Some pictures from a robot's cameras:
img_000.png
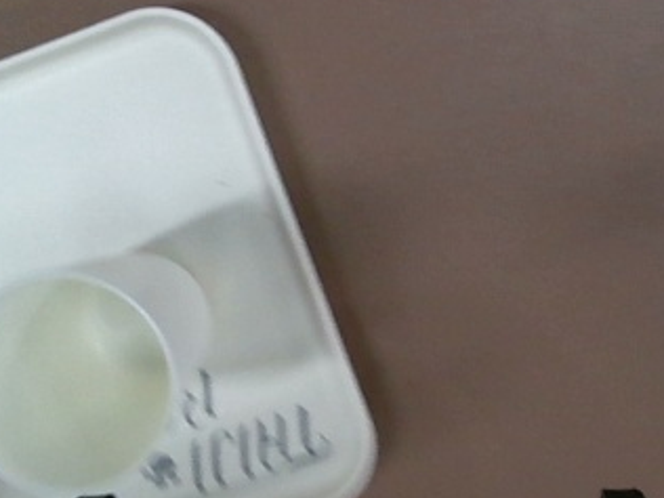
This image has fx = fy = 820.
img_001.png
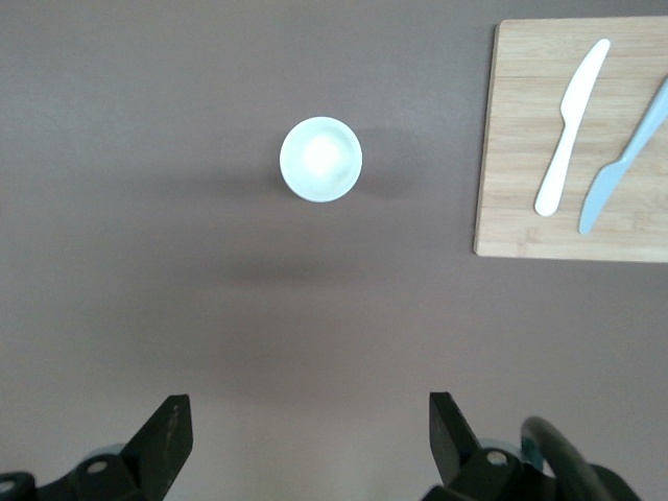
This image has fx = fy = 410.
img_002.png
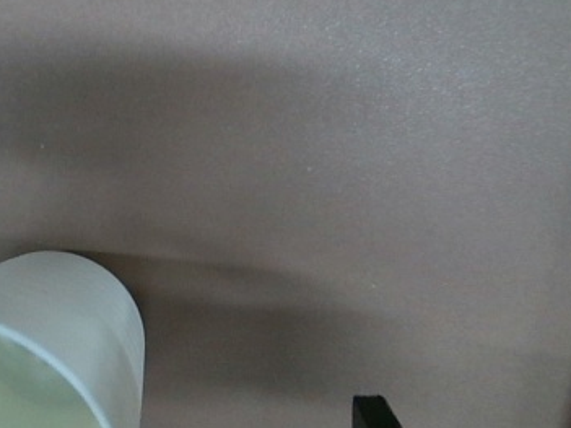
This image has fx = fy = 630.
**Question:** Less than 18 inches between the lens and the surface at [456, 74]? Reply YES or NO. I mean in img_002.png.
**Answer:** YES

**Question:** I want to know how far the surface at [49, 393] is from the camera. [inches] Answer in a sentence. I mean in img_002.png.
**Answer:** It's 7.8 inches away.

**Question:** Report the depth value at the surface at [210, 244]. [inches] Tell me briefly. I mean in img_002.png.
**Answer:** Looks like 7.5 inches.

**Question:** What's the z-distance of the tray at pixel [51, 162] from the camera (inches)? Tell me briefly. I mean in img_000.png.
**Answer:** 13.7 inches, roughly.

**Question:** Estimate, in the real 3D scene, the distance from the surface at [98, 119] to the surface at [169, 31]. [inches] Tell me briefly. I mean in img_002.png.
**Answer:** Just about 1.3 inches.

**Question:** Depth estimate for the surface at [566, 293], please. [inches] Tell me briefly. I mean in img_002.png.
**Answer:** Maybe 7.9 inches.

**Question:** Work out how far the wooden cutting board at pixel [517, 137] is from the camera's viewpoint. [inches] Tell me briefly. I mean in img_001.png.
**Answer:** About 16.1 inches.

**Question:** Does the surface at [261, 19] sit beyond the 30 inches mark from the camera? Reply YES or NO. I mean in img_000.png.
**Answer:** NO

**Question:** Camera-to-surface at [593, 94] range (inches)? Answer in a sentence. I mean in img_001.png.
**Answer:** It's 15.5 inches away.

